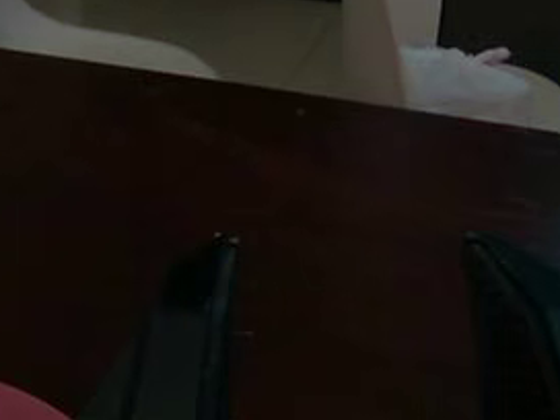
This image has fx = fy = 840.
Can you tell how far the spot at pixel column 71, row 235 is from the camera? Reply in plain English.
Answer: The estimated depth of the spot at pixel column 71, row 235 from the camera is 409 millimeters.
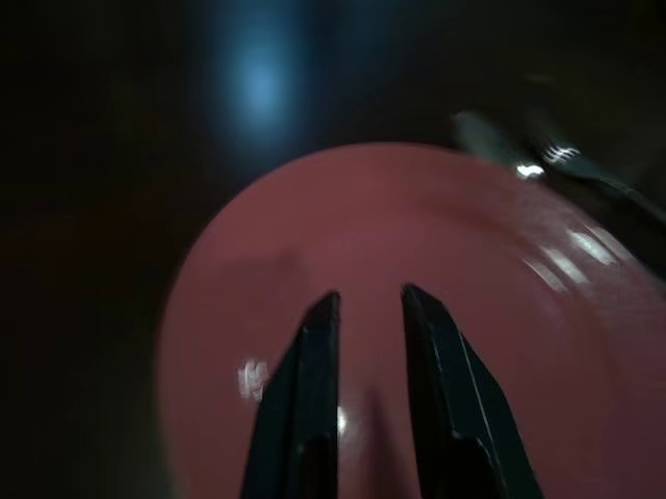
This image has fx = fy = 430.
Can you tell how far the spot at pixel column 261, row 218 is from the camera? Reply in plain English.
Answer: The estimated depth of the spot at pixel column 261, row 218 from the camera is 188 millimeters.
